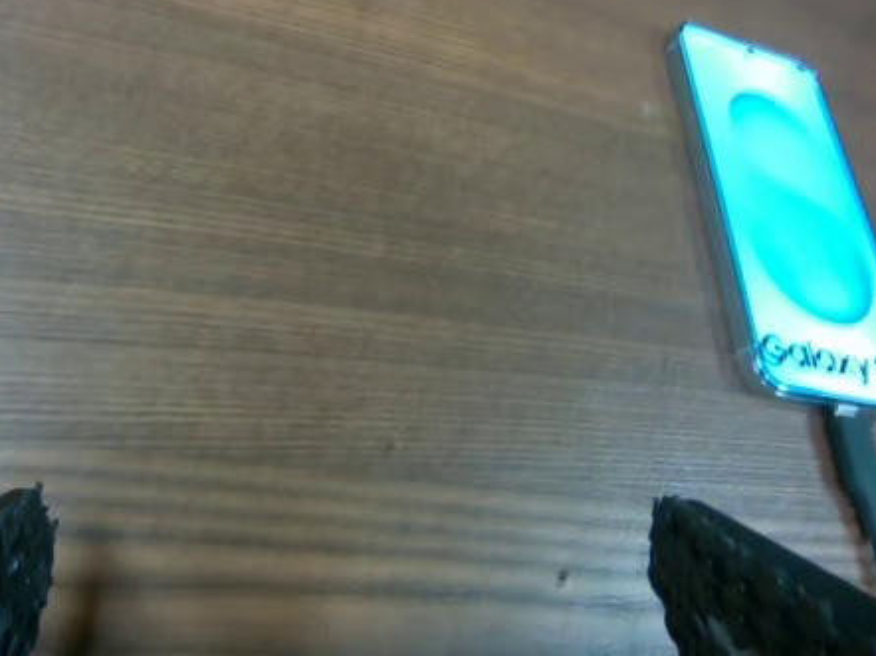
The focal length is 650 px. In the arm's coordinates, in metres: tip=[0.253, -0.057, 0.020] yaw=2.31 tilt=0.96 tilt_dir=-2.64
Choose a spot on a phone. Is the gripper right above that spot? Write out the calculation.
Phone: at (823, 339)
Where the gripper would land: (299, 550)
Offset right in the image ~ 0.158 m
Offset up in the image ~ 0.064 m
Image right, in the arm's axes = (cos(yaw), sin(yaw)) = (cos(2.31), sin(2.31)) = (-0.674, 0.739)
Image up, in the arm's axes = (-sin(yaw), cos(yaw)) = (-0.739, -0.674)
Move = offset right * image right + offset up * image up = 0.158 * (-0.674, 0.739) + 0.064 * (-0.739, -0.674) = (-0.154, 0.074) m
Target = tip + move = (0.253, -0.057) + (-0.154, 0.074) = (0.099, 0.017) m
Length of the move = sqrt((-0.154)**2 + 0.074**2) = 0.171 m
Lined up (within 0.02 m)? 0.171 >= 0.02, so no
